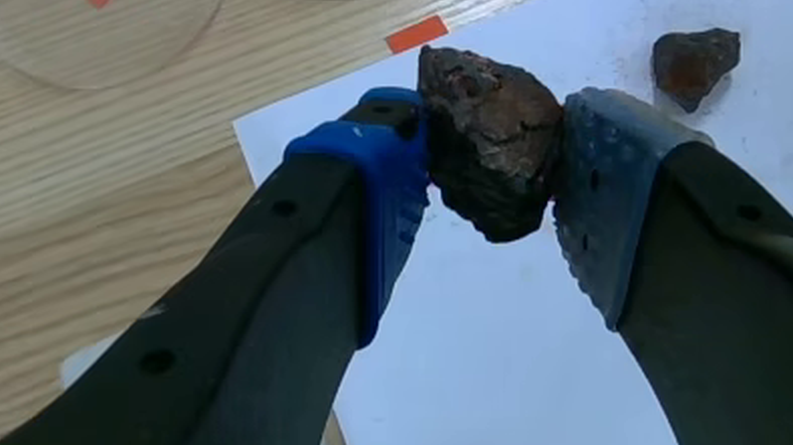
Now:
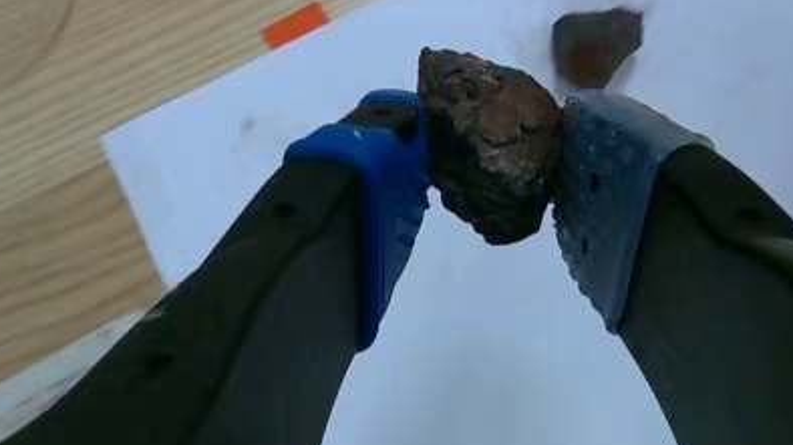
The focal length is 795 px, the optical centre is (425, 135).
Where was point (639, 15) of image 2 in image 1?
[736, 34]
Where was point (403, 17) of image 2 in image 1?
[515, 32]
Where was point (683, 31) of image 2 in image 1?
[775, 57]
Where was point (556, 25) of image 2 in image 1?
[656, 43]
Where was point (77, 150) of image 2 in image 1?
[210, 131]
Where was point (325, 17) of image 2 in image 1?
[443, 28]
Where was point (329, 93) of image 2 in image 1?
hidden
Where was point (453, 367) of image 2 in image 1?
[551, 356]
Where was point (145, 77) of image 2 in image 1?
[278, 71]
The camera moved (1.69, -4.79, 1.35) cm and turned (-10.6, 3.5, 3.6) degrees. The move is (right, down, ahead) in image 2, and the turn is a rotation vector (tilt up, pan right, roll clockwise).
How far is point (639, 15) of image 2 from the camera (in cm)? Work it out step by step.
In image 1: (736, 34)
Lens distortion: small
With the camera's turn undone = (736, 34) rotated by (10.6, -3.5, -3.6) degrees = (682, -135)
Shift in y = -135 - 15 = -150 px
Pixels from centre = -135 - 135 = -270 px
Depth = (focal length · move down - pixels from centre · move ahead) / shift = (795 · (-4.79) - (-270) · 1.35) / (-150) = (-3808.05 - (-364.5)) / (-150) = -3443.55 / (-150) = 23.0 cm
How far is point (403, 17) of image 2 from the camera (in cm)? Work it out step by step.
In image 1: (515, 32)
Lens distortion: small
With the camera's turn undone = (515, 32) rotated by (10.6, -3.5, -3.6) degrees = (457, -126)
Shift in y = -126 - 17 = -143 px
Pixels from centre = -126 - 135 = -261 px
Depth = (focal length · move down - pixels from centre · move ahead) / shift = (795 · (-4.79) - (-261) · 1.35) / (-143) = (-3808.05 - (-352.35)) / (-143) = -3455.7 / (-143) = 24.2 cm
